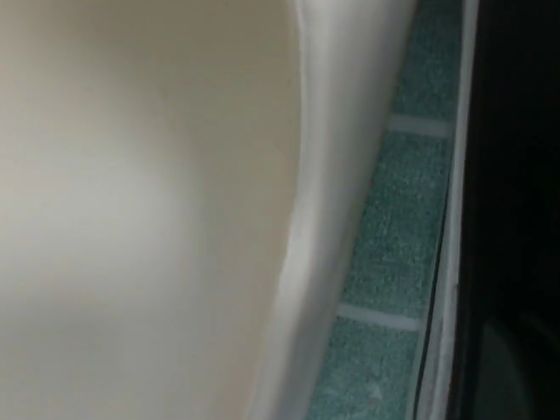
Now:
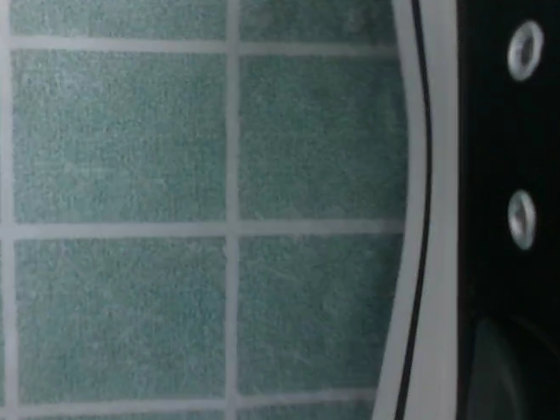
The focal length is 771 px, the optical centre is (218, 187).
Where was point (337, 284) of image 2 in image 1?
out of view
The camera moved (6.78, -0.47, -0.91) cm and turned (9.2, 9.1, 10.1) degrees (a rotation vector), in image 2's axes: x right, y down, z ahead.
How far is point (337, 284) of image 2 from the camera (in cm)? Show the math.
Match in image 1: out of view, so can't triangulate
Depth by eye ≈ 18.2 cm
